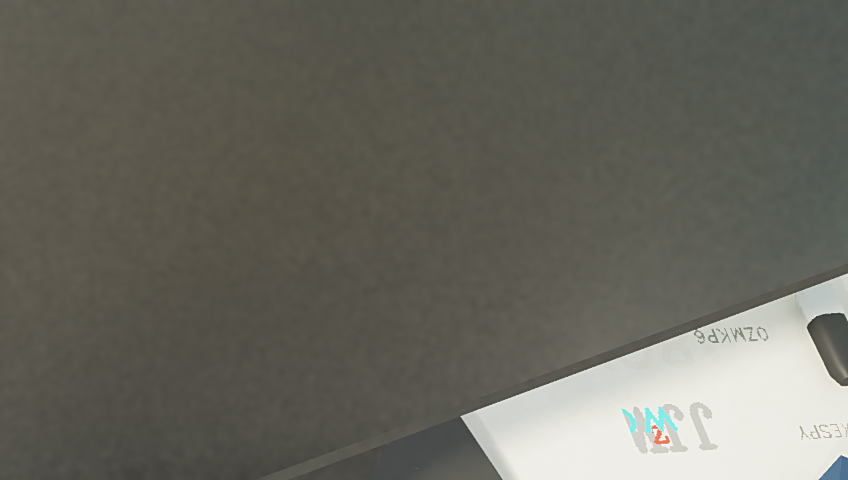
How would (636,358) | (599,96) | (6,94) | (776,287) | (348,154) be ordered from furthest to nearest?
(636,358) > (776,287) > (599,96) > (348,154) > (6,94)

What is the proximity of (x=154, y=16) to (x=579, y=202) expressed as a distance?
262mm

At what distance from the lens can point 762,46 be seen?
0.807 m

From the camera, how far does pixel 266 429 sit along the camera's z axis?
0.838 metres

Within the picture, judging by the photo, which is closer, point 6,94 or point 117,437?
point 6,94

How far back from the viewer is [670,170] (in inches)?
33.46

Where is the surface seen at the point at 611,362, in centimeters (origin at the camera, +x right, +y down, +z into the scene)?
(7.8, 5.1, 110.8)

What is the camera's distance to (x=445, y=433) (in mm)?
1038

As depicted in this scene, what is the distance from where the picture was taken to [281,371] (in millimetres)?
805

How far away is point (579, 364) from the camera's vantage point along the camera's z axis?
37.80 inches

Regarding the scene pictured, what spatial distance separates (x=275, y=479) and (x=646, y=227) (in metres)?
0.148

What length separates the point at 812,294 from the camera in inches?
45.77

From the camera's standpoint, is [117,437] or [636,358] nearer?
[117,437]

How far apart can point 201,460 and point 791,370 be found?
1.278 feet

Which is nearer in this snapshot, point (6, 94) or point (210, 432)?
point (6, 94)

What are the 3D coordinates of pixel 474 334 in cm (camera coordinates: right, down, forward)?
(1.6, 3.1, 87.3)

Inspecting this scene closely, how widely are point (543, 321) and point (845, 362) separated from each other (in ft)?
0.926

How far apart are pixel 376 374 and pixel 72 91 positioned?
0.892 feet

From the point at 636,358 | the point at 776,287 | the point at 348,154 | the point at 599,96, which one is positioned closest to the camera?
the point at 348,154

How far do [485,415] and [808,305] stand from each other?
0.176 m

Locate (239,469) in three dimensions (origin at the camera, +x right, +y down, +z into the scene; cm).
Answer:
(-5.9, 7.3, 85.4)

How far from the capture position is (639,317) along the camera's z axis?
953 mm

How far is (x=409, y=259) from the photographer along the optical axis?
2.590ft
